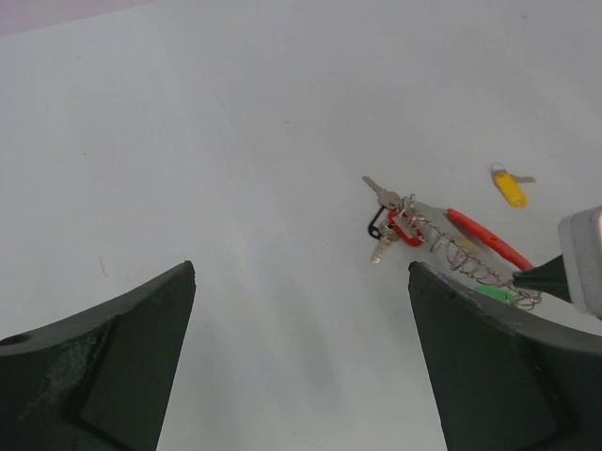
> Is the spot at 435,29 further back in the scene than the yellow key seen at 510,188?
Yes
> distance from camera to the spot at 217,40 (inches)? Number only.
20.2
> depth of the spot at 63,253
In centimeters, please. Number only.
37.1
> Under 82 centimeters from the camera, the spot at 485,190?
Yes
